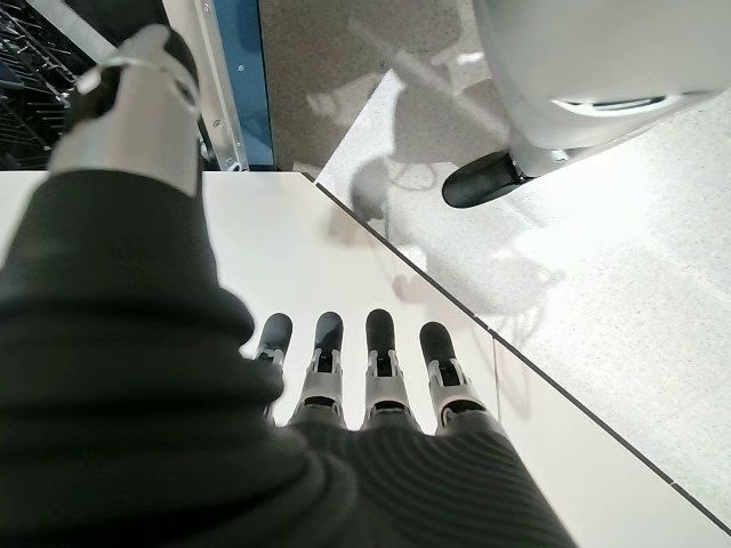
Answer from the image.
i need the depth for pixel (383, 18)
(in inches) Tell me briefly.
The range from the camera to pixel (383, 18) is 23.3 in.
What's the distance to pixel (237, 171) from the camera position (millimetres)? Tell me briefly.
Looking through the camera, pixel (237, 171) is about 471 mm away.
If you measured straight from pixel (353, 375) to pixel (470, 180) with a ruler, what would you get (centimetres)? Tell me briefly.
The distance from pixel (353, 375) to pixel (470, 180) is 41.3 cm.
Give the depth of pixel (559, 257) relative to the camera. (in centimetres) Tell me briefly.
Along the camera's viewing axis, pixel (559, 257) is 57.7 cm out.
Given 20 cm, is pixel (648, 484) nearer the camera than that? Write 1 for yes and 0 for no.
0
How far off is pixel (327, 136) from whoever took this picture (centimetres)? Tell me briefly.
Pixel (327, 136) lies at roughly 66.0 cm from the camera.
